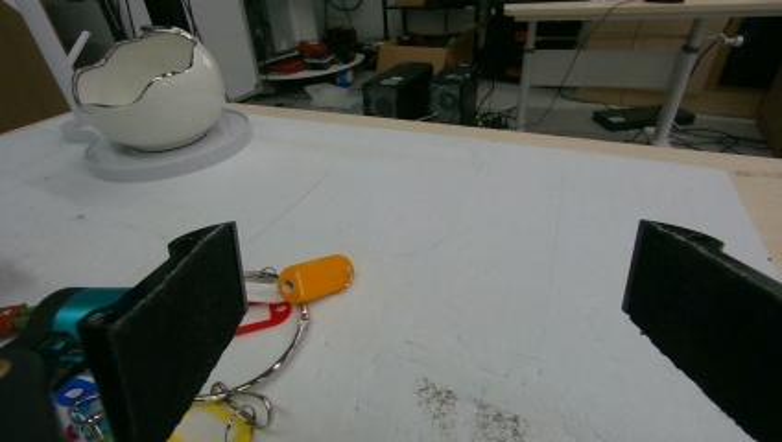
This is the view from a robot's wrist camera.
The orange tag @ (316, 279) is approximately 20 mm in width.
